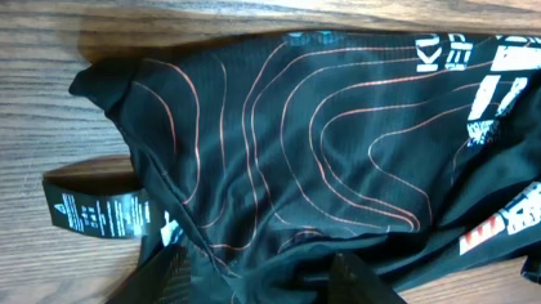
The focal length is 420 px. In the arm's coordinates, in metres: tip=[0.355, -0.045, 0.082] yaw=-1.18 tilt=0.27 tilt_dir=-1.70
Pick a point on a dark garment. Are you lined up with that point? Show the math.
Dark garment: at (411, 150)
Going straight down, the gripper lands at: (214, 99)
Error right in the image ~ 0.093 m
Error up in the image ~ -0.043 m
Image right, in the arm's axes = (cos(yaw), sin(yaw)) = (cos(-1.18), sin(-1.18)) = (0.381, -0.925)
Image up, in the arm's axes = (-sin(yaw), cos(yaw)) = (0.925, 0.381)
Move = error right * image right + error up * image up = 0.093 * (0.381, -0.925) + (-0.043) * (0.925, 0.381) = (-0.004, -0.102) m
New position = tip + move = (0.355, -0.045) + (-0.004, -0.102) = (0.351, -0.147) m
Distance to move = sqrt((-0.004)**2 + (-0.102)**2) = 0.102 m
Lined up (within 0.02 m)? 0.102 >= 0.02, so no
